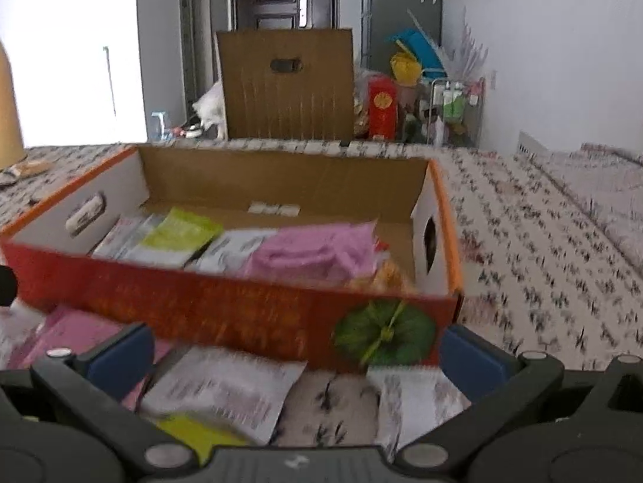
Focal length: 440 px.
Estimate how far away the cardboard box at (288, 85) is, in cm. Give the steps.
True size ≈ 37.5 cm
Endpoints: (222, 85), (353, 85)
Size in the image = 353 - 222 = 131 px
Depth = focal length × true size / size in the image = 440 × 37.5 / 131 = 126.0 cm
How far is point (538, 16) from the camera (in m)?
1.22
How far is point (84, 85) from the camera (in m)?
2.67
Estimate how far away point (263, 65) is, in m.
1.18
